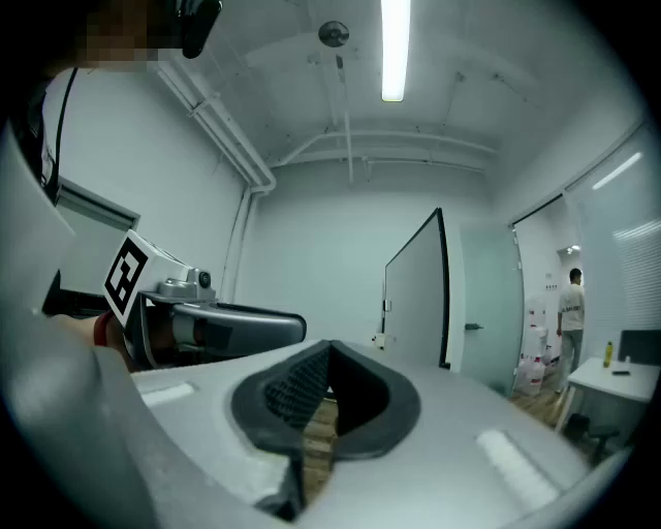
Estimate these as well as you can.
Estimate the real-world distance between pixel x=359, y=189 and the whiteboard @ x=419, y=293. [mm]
1920 mm

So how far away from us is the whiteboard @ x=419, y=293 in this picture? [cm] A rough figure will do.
71 cm

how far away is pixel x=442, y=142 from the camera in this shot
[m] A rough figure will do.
1.67 m

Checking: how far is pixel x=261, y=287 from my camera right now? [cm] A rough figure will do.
212 cm

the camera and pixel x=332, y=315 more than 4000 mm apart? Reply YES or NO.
NO

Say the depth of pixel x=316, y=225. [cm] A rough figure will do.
216 cm

